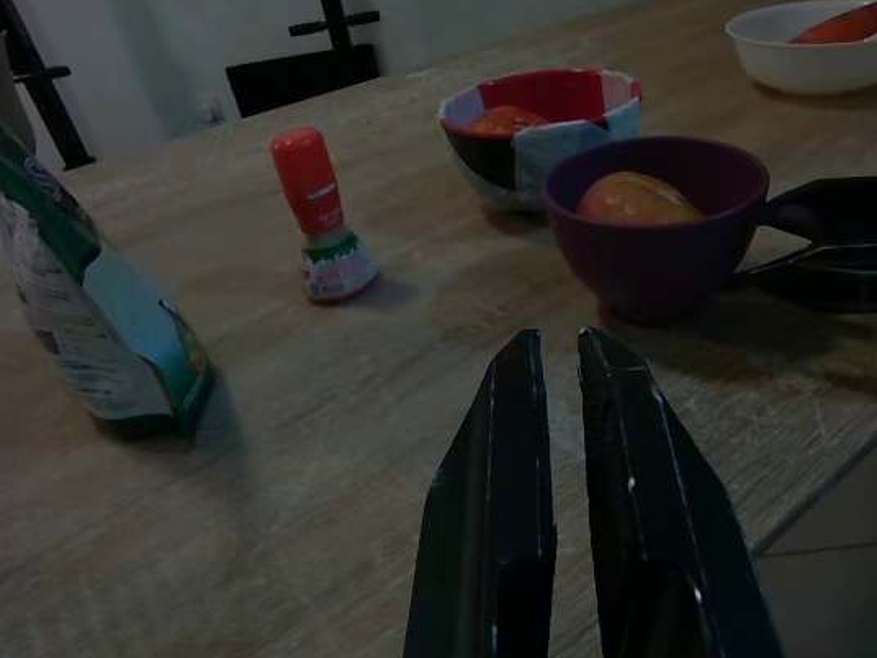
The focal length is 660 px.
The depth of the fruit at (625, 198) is 29.7 cm.
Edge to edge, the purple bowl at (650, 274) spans 8.3 cm.
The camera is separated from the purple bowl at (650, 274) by 27.6 cm.
